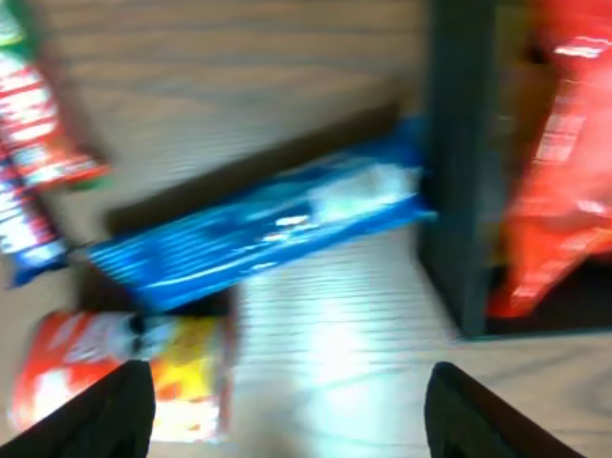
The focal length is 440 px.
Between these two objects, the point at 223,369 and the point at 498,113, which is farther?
the point at 223,369

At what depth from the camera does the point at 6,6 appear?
18.9 cm

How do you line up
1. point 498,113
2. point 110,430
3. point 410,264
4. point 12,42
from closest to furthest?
1. point 110,430
2. point 498,113
3. point 12,42
4. point 410,264

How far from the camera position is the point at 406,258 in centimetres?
26.3

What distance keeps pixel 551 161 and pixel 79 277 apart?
10.03 inches

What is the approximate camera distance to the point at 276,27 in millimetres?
211

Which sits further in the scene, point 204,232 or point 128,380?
point 204,232

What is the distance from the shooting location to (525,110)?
169mm

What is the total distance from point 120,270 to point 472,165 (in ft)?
0.571

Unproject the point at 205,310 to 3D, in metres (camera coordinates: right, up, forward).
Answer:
(-0.063, -0.052, 0.274)

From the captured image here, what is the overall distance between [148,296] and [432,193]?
0.155 meters

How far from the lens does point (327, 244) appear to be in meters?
0.217

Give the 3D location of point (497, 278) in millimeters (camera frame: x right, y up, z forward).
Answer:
(81, -21, 191)

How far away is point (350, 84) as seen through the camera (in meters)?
0.223

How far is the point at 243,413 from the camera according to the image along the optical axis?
310 millimetres

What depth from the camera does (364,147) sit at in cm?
21.4

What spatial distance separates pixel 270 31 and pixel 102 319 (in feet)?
0.571

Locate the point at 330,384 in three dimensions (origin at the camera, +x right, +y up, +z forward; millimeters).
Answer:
(16, -106, 301)

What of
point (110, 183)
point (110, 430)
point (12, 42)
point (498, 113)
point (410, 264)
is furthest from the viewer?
point (410, 264)

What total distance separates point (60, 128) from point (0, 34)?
0.152 feet

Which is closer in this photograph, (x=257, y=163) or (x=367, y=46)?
(x=367, y=46)

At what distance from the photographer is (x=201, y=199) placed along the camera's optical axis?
0.803ft

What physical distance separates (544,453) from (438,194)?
168 mm
